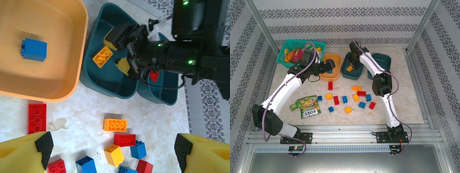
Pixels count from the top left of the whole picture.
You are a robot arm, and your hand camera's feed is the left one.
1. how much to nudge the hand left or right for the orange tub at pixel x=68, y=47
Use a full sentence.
The lateral shift required before the jaws line up with the orange tub at pixel x=68, y=47 is 112 mm to the left.
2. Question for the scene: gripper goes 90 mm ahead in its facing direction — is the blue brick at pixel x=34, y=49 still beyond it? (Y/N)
Y
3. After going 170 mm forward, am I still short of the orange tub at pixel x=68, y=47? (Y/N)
Y
